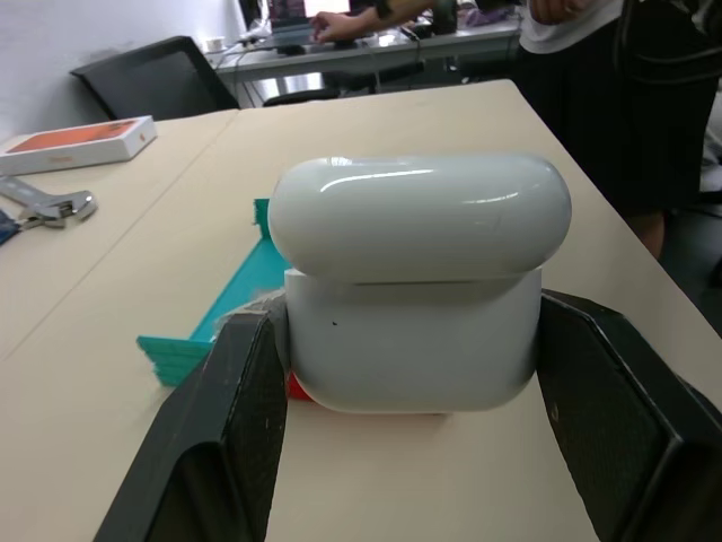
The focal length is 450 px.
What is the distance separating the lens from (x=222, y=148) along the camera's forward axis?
0.571 m

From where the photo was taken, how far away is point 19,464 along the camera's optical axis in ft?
0.696

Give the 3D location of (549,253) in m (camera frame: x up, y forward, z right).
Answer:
(0.004, 0.076, 0.033)

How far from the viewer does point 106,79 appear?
91.6 centimetres

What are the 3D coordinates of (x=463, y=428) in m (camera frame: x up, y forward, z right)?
(-0.066, 0.192, 0.046)

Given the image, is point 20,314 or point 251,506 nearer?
point 251,506

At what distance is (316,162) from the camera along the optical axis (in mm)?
79

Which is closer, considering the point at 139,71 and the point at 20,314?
the point at 20,314

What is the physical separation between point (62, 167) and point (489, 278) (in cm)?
68.9

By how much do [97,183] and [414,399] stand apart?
56.6 cm

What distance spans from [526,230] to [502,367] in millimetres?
27

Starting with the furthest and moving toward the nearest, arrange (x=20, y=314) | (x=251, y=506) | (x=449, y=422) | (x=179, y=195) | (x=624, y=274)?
(x=179, y=195), (x=20, y=314), (x=624, y=274), (x=449, y=422), (x=251, y=506)

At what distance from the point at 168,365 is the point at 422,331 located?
0.176 meters

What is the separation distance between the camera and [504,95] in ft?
2.283

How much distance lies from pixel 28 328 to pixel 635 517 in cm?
36.0

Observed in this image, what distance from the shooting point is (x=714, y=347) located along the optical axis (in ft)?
0.687

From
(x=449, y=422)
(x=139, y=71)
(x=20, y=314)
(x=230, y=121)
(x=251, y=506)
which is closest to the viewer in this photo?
(x=251, y=506)

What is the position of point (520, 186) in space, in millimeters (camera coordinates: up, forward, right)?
(15, 72, 27)

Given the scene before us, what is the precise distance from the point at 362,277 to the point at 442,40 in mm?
1276

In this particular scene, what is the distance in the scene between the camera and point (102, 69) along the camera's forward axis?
0.911 metres

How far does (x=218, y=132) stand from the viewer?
63.4 cm

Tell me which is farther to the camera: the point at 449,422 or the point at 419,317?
the point at 449,422

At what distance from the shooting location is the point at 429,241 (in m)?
0.073
